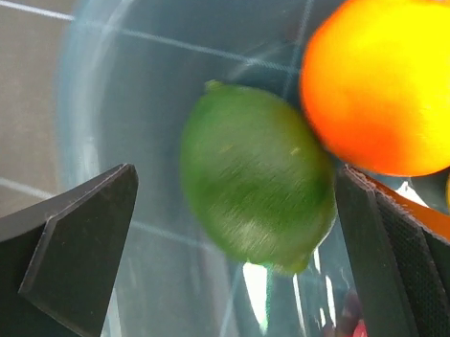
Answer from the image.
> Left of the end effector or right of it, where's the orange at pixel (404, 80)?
Right for the orange at pixel (404, 80).
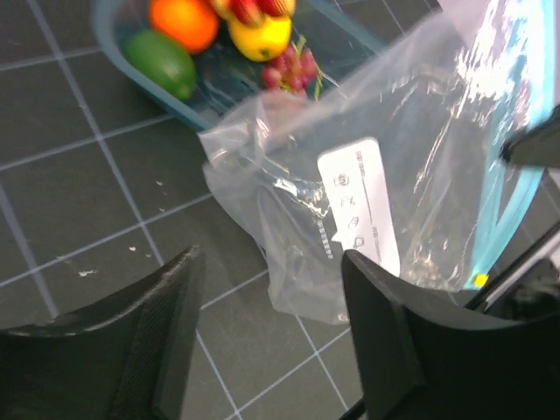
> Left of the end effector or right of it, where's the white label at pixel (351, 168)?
Right for the white label at pixel (351, 168).
